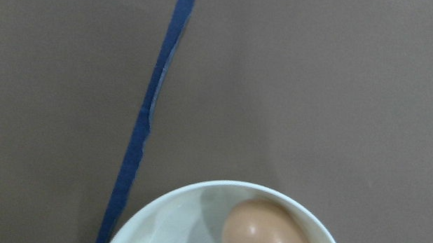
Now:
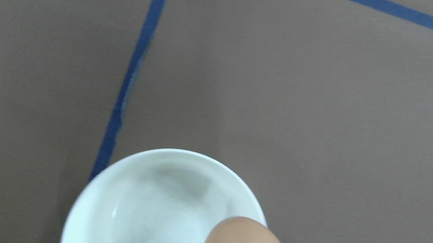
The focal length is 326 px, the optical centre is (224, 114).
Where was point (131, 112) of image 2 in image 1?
[161, 115]
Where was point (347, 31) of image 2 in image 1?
[425, 17]
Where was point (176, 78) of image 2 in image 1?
[216, 73]
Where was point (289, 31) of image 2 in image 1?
[356, 16]
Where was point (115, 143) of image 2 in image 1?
[142, 153]
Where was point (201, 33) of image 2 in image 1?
[248, 17]
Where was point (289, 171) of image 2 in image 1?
[352, 188]
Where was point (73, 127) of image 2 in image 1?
[89, 133]
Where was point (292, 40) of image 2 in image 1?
[359, 28]
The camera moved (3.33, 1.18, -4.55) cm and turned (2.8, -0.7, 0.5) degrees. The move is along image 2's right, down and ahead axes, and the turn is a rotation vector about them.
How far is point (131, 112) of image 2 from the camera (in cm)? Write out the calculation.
In image 1: (161, 115)
Lens distortion: small
Without the rotation = (161, 115) rotated by (-2.8, 0.7, -0.5) degrees = (165, 131)
Disparity in x = 165 − 131 = 34 px
Pixels from centre = 165 − 224 = -59 px
Depth = (focal length × move right − pixels from centre × move ahead) ÷ disparity = (326 × 3.33 − (-59) × (-4.55)) ÷ 34 = (1085.58 − 268.45) ÷ 34 = 817.13 ÷ 34 = 24.0 cm
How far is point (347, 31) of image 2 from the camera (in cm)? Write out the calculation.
In image 1: (425, 17)
Lens distortion: small
Without the rotation = (425, 17) rotated by (-2.8, 0.7, -0.5) degrees = (427, 32)
Disparity in x = 427 − 347 = 80 px
Pixels from centre = 427 − 224 = 203 px
Depth = (focal length × move right − pixels from centre × move ahead) ÷ disparity = (326 × 3.33 − 203 × (-4.55)) ÷ 80 = (1085.58 − (-923.65)) ÷ 80 = 2009.23 ÷ 80 = 25.1 cm
